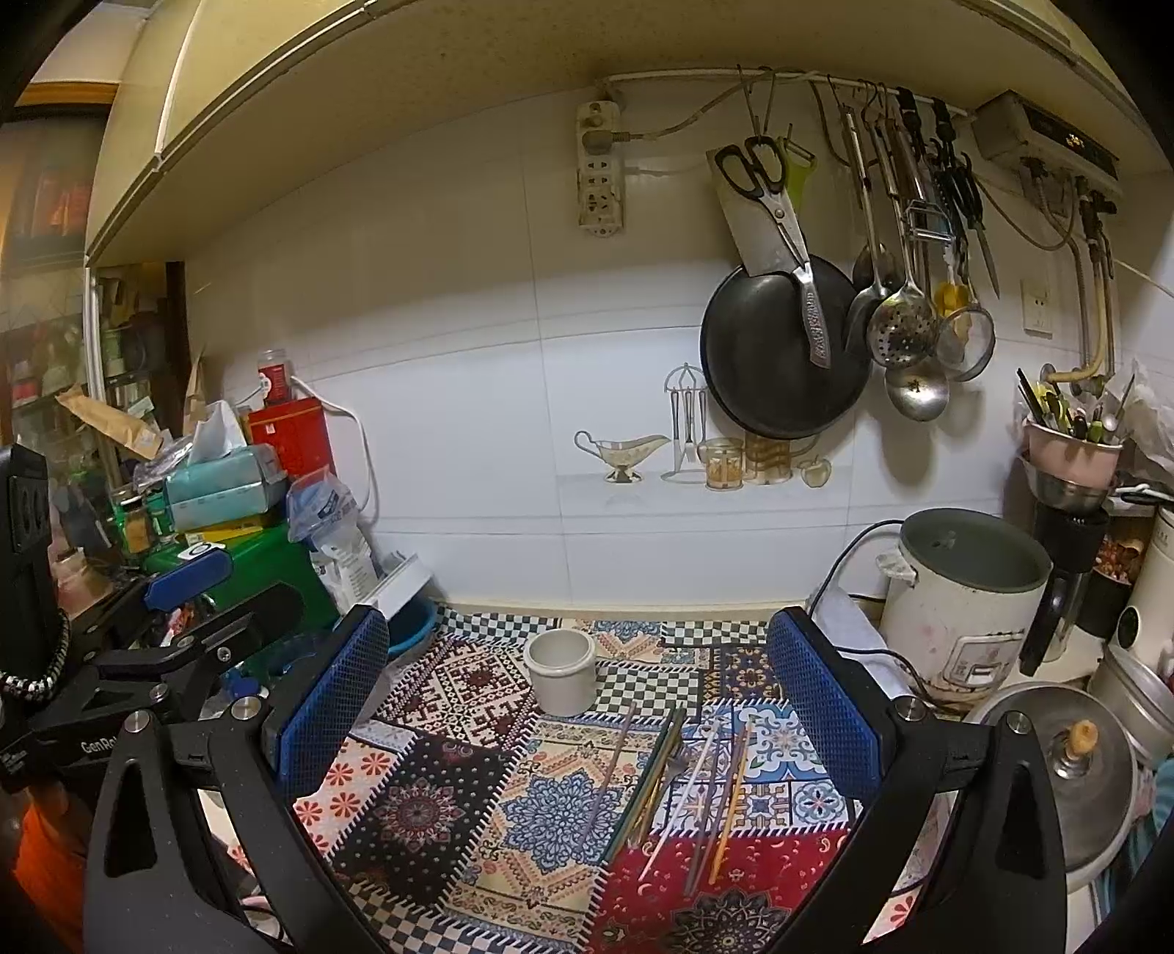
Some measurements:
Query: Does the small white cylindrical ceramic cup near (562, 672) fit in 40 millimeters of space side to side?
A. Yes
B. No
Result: B. No
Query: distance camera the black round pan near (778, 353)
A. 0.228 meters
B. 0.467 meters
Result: B. 0.467 meters
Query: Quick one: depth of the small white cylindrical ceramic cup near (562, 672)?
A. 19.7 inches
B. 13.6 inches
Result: A. 19.7 inches
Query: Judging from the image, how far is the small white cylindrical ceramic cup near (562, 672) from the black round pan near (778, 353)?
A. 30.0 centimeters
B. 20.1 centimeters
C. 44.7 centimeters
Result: C. 44.7 centimeters
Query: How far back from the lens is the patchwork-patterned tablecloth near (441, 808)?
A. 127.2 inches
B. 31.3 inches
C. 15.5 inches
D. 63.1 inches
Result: C. 15.5 inches
